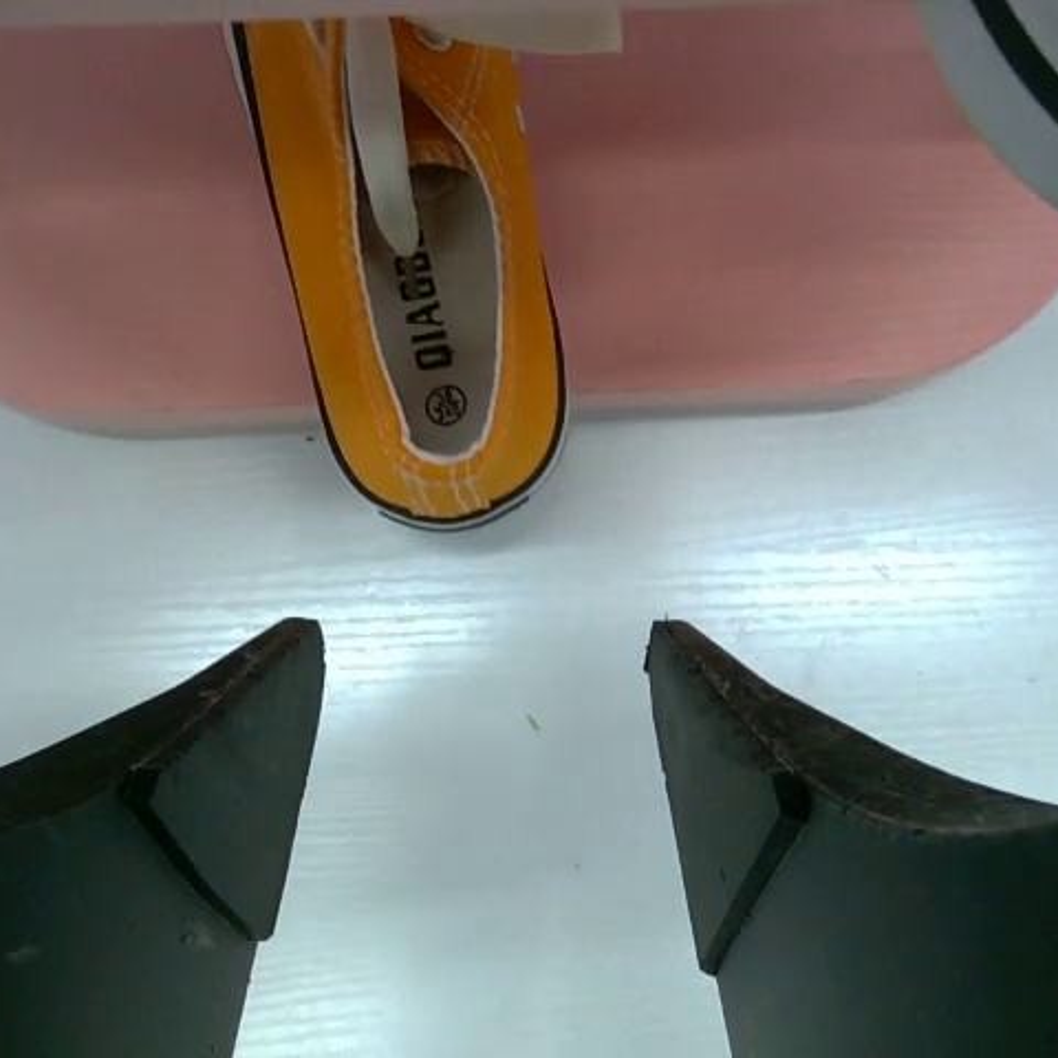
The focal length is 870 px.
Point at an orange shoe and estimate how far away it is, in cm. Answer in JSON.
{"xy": [386, 122], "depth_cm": 18.2}
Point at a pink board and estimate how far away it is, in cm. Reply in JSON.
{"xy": [783, 221], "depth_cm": 25.8}
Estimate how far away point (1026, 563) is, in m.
0.273
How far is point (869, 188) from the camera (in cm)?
26.0
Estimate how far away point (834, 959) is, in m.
0.067
